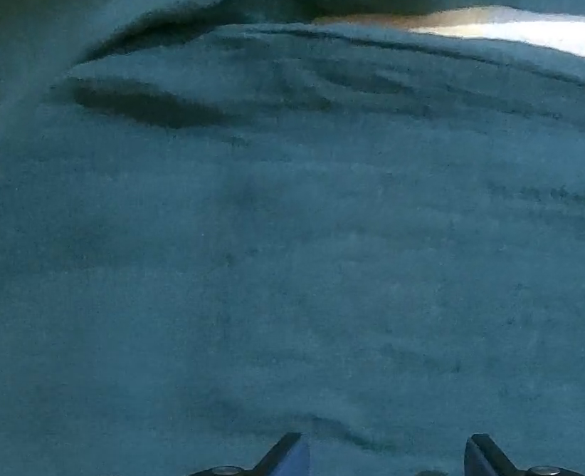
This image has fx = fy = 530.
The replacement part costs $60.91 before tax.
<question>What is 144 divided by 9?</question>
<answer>16</answer>
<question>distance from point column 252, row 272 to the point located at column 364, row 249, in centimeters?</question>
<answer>3.8</answer>
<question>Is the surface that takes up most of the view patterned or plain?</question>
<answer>It is plain, with soft creases and folds.</answer>
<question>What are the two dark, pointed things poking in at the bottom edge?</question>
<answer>Gripper fingers</answer>
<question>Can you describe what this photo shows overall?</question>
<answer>A close view of a wrinkled cloth fills nearly the whole frame. A pale and tan strip shows near the top right, and dark tips of a gripper poke in along the bottom edge.</answer>
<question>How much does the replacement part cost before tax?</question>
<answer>$60.91</answer>
